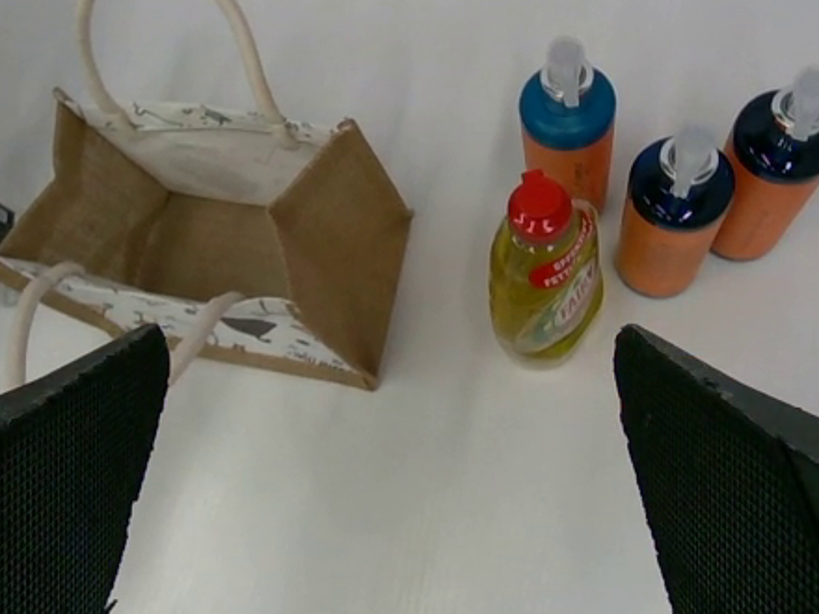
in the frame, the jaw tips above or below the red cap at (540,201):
Below.
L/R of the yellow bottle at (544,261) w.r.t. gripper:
Right.
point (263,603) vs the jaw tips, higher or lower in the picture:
Lower.
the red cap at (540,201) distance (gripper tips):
19.5 centimetres.
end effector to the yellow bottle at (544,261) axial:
13.8 centimetres.
